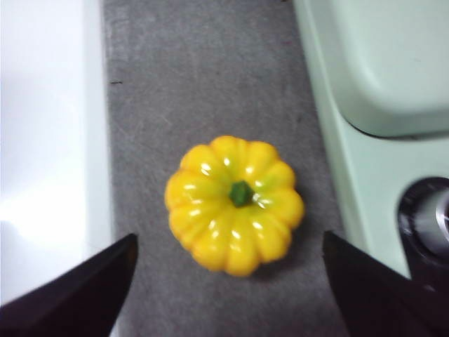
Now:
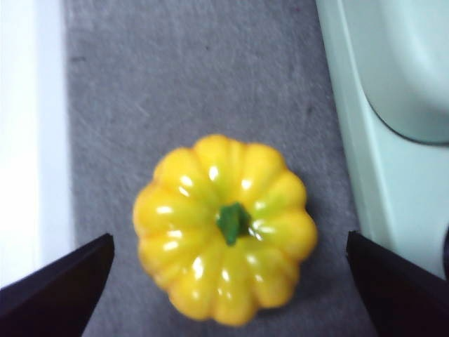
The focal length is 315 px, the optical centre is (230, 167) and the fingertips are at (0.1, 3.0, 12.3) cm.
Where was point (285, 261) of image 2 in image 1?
[279, 223]
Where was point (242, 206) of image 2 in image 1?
[247, 183]
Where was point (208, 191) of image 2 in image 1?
[222, 173]
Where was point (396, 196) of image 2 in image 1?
[361, 178]
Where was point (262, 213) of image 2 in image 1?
[262, 188]
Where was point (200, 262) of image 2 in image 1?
[217, 223]
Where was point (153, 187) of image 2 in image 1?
[181, 172]
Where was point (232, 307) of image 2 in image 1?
[241, 257]
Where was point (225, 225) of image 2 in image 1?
[235, 196]
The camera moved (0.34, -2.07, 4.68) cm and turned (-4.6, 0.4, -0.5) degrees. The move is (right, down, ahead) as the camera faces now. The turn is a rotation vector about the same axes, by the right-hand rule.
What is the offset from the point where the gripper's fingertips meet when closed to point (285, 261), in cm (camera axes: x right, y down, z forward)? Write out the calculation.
In image 1: (279, 223)
Lens distortion: small
With the camera's turn undone = (279, 223) rotated by (4.6, -0.4, 0.5) degrees = (276, 198)
Disparity in y = 198 - 261 = -63 px
Pixels from centre = 198 - 167 = 31 px
Depth = (focal length * move down - pixels from centre * move ahead) / disparity = (315 * (-2.07) - 31 * 4.68) / (-63) = (-652.05 - 145.08) / (-63) = -797.13 / (-63) = 12.7 cm
Right of the camera = (x - centre x) * depth / focal length = (285 - 230) * 12.7 / 315 = 2.2 cm
Down from the camera = (y - centre y) * depth / focal length = (261 - 167) * 12.7 / 315 = 3.8 cm
From the fingertips = (right, down, depth) - fingertips = (2.2, 3.8, 12.7) - (0.1, 3.0, 12.3) = (2.1, 0.8, 0.4) cm
Is that point where the fingertips would close? maybe
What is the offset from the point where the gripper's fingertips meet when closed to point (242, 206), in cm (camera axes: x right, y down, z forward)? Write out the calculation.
In image 1: (247, 183)
Lens distortion: small
With the camera's turn undone = (247, 183) rotated by (4.6, -0.4, 0.5) degrees = (245, 158)
Disparity in y = 158 - 206 = -48 px
Pixels from centre = 158 - 167 = -9 px
Depth = (focal length * move down - pixels from centre * move ahead) / disparity = (315 * (-2.07) - (-9) * 4.68) / (-48) = (-652.05 - (-42.12)) / (-48) = -609.93 / (-48) = 12.7 cm
Right of the camera = (x - centre x) * depth / focal length = (242 - 230) * 12.7 / 315 = 0.5 cm
Down from the camera = (y - centre y) * depth / focal length = (206 - 167) * 12.7 / 315 = 1.6 cm
From the fingertips = (right, down, depth) - fingertips = (0.5, 1.6, 12.7) - (0.1, 3.0, 12.3) = (0.4, -1.4, 0.4) cm
Is that point where the fingertips would close? maybe
